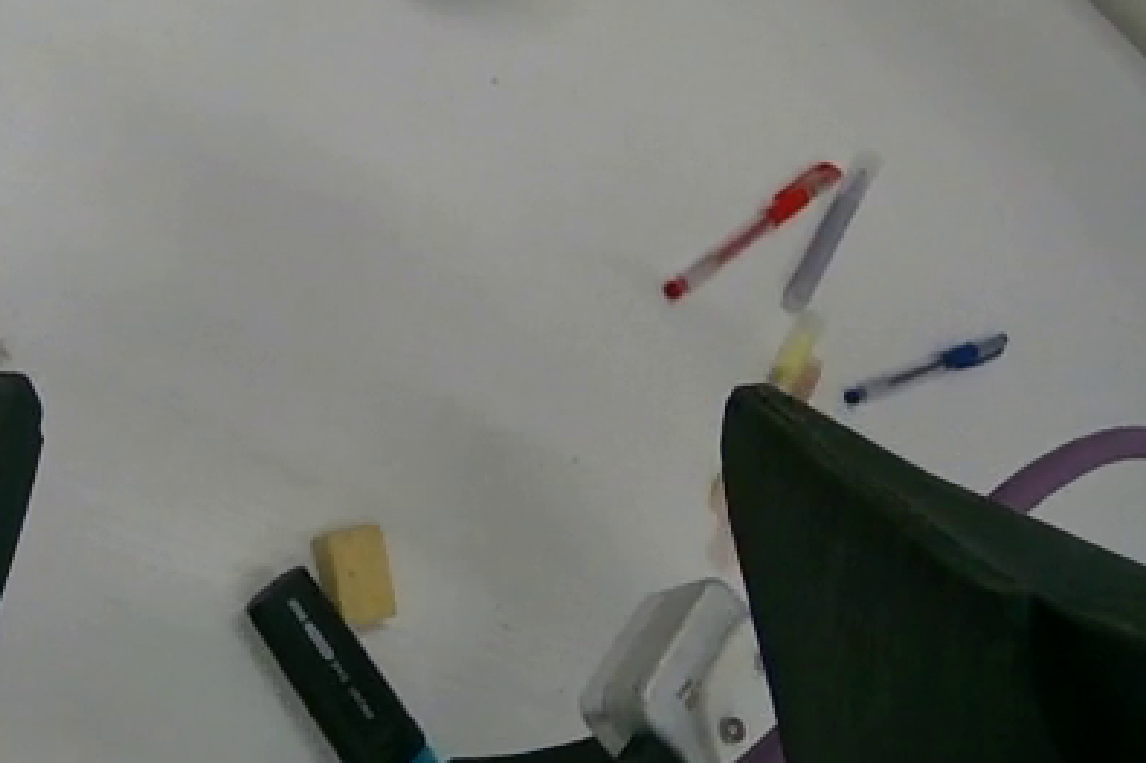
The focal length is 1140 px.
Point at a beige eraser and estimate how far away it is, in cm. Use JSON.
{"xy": [352, 555], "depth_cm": 38.6}
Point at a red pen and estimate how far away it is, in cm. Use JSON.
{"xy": [822, 178], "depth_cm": 58.6}
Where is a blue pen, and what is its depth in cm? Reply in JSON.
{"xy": [964, 355], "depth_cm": 62.0}
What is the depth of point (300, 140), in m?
0.423
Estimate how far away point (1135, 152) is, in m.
0.795
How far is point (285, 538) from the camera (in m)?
0.387
